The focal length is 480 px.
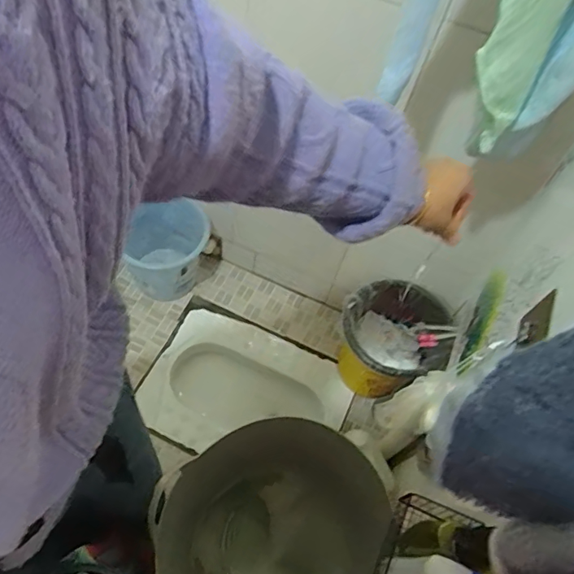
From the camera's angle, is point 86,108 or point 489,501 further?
point 86,108

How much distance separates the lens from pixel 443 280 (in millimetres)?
1148

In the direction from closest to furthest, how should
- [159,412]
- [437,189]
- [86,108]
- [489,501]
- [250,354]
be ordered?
[489,501], [86,108], [437,189], [159,412], [250,354]

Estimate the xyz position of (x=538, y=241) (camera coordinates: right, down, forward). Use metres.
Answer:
(0.471, -0.079, 0.992)

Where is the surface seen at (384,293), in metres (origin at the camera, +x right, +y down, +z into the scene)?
(0.239, 0.022, 1.249)

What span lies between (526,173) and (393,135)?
1.671 ft

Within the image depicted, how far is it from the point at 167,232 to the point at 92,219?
121.7 centimetres

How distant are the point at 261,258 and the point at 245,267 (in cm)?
6.5

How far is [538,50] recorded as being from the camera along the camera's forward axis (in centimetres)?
58.5

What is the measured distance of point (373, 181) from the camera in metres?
0.45

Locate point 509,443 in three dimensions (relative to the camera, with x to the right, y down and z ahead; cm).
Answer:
(6.9, 5.0, 15.4)

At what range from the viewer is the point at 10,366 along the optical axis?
17.7 centimetres

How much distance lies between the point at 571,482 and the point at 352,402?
1201mm

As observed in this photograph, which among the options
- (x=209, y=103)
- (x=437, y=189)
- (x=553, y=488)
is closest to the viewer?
(x=553, y=488)

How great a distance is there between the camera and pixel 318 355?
1.36 m

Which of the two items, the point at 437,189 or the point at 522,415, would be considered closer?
the point at 522,415

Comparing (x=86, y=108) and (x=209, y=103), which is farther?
(x=209, y=103)

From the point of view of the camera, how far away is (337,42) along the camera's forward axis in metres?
0.87

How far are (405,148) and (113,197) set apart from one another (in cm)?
30.3

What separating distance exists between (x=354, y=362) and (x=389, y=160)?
953 millimetres

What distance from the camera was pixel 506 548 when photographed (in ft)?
0.55

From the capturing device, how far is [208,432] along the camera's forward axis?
1.20m

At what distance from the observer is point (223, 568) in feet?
3.33
